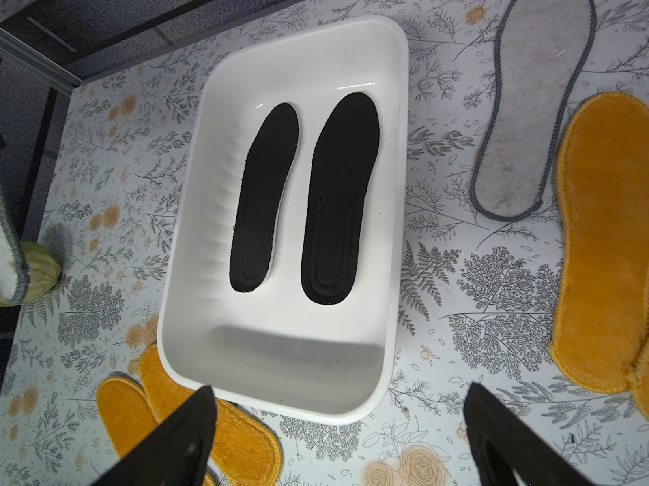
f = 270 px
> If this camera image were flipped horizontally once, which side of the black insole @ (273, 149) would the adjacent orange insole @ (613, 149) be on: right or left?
left
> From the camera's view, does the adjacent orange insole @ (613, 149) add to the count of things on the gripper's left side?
no
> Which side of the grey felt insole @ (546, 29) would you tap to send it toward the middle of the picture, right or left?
right
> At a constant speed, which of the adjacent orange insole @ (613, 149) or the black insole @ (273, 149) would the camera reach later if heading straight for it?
the black insole
